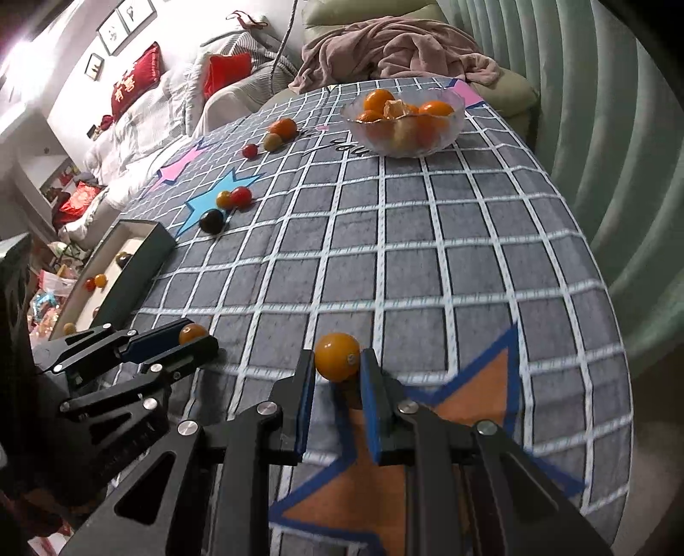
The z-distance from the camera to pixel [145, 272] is 0.233 m.
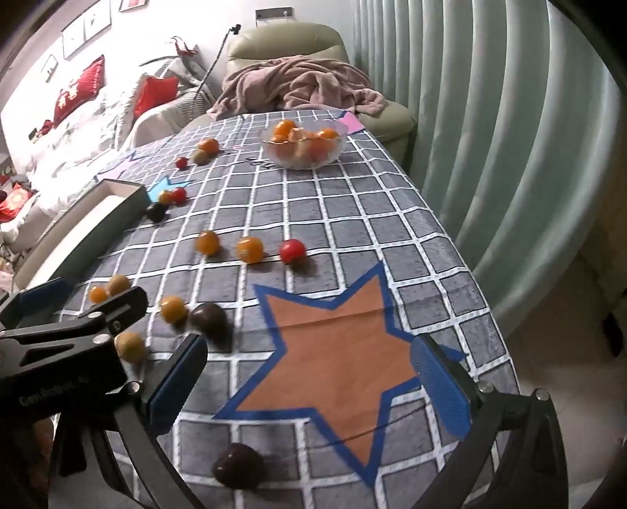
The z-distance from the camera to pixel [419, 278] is 0.181 m.
